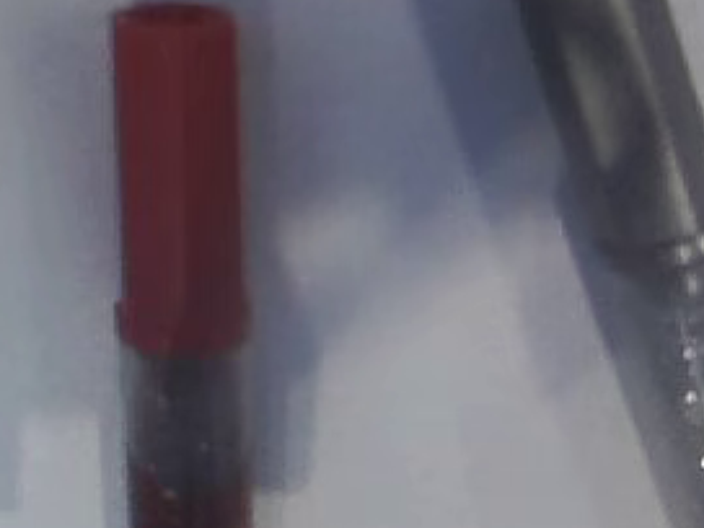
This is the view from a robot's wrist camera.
Tell me if the red glitter glue tube at pixel [185, 508] is nearer to the camera than 10 in.
Answer:
yep
At what distance from the camera does the point at [267, 503] appear? No need to be exact.
Answer:
6 in
Which is the more distant of the point at [560, 40] and the point at [700, 503]?
Answer:
the point at [700, 503]
Find the distance between the point at [586, 332] and the camera. No need to be exact.
Answer:
6 in
What depth does the camera see the point at [314, 97] at? No need to be exact.
Answer:
5 in
Give me the direct distance from the red glitter glue tube at pixel [185, 508] to the point at [586, 332]. No need to be exact.
Answer:
2 in
